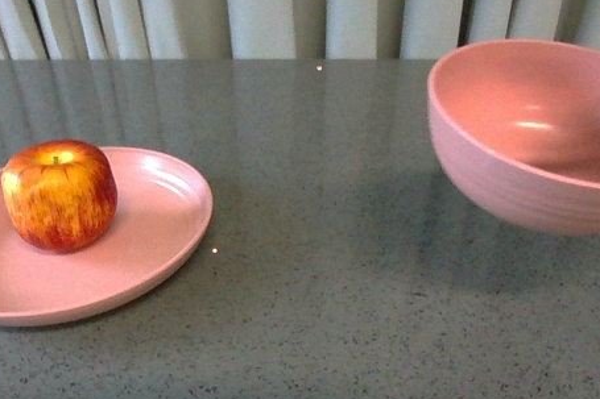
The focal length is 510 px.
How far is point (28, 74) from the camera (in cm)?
67.7
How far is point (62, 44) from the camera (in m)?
0.70
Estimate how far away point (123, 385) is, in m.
0.27
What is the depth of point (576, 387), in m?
0.27
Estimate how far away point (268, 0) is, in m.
0.64
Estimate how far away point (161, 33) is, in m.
0.69
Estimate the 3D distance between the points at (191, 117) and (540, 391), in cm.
42.0
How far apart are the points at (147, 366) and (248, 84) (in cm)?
44.3
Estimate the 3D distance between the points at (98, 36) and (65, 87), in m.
0.08
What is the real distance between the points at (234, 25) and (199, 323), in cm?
49.6
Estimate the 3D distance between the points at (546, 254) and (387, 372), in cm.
16.2
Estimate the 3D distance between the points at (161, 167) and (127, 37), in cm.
35.8
